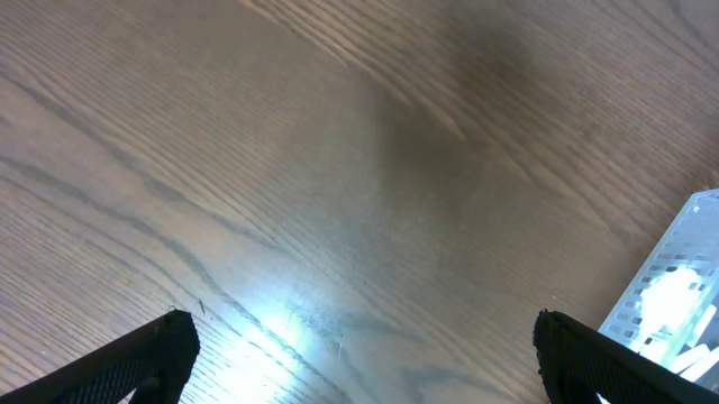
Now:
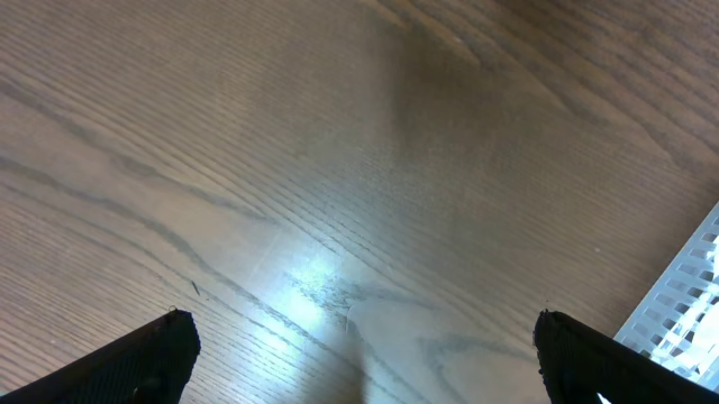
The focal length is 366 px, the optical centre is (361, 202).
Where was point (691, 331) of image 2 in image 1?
hidden
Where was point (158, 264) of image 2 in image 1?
[170, 281]
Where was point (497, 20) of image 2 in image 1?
[481, 110]
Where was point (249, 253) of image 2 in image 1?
[259, 277]
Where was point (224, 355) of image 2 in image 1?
[218, 375]
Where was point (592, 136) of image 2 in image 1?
[550, 204]
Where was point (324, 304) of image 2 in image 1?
[320, 331]
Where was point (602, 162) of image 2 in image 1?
[558, 225]
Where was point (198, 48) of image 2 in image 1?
[240, 100]
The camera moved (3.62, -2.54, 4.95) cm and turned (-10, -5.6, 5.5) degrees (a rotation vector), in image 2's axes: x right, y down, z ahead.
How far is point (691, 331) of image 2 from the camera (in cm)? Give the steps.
Same point in image 1: hidden, so can't triangulate
Depth by eye ≈ 25.7 cm
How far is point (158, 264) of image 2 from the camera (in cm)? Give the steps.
Same point in image 1: (170, 281)
Lens distortion: small
Corrected for the turn = (170, 281) rotated by (10, 5.6, -5.5) degrees = (222, 229)
Disparity in x = 222 - 158 = 64 px
Pixels from centre = 222 - 361 = -139 px
Depth = (focal length × move right - pixels from centre × move ahead) / disparity = (366 × 3.62 - (-139) × 4.95) / 64 = (1324.92 - (-688.05)) / 64 = 2012.97 / 64 = 31.5 cm
